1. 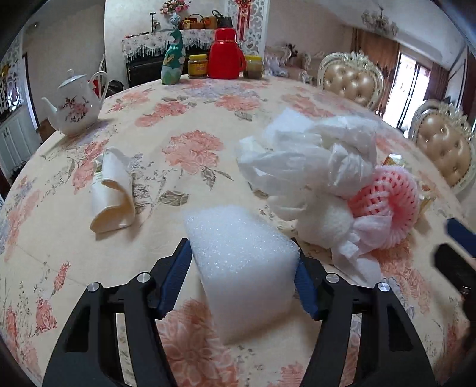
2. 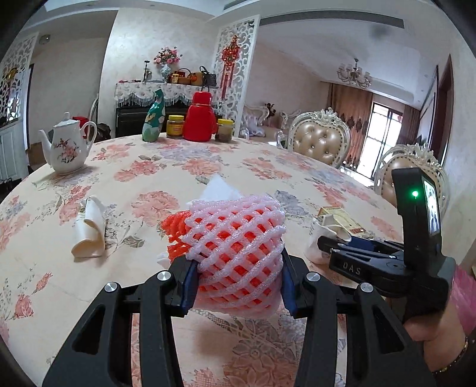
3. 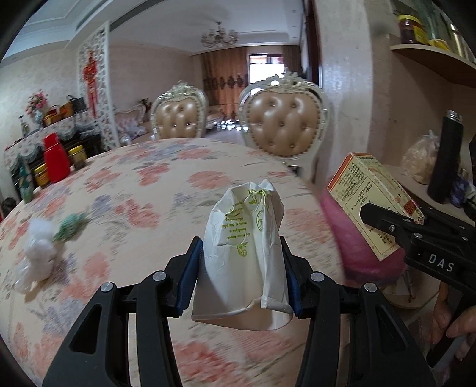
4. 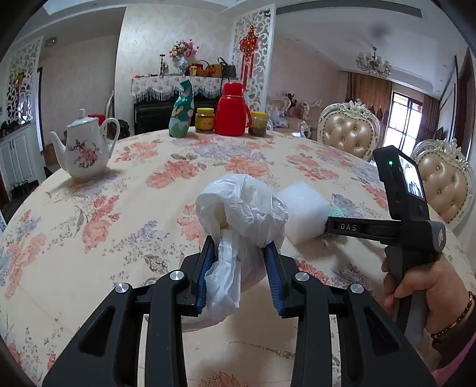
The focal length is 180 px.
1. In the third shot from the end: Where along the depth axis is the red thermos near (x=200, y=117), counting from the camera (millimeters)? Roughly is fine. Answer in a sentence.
The red thermos near (x=200, y=117) has a depth from the camera of 766 millimetres.
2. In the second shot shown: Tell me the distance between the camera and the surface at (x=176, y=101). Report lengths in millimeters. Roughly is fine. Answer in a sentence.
The estimated depth of the surface at (x=176, y=101) from the camera is 2198 millimetres.
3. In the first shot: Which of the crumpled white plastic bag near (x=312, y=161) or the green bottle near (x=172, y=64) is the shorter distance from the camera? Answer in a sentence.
Between the crumpled white plastic bag near (x=312, y=161) and the green bottle near (x=172, y=64), the one more in the foreground is the crumpled white plastic bag.
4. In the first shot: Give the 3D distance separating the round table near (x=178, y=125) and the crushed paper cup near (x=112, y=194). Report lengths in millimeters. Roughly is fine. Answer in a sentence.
A straight line from the round table near (x=178, y=125) to the crushed paper cup near (x=112, y=194) would be 206 millimetres long.
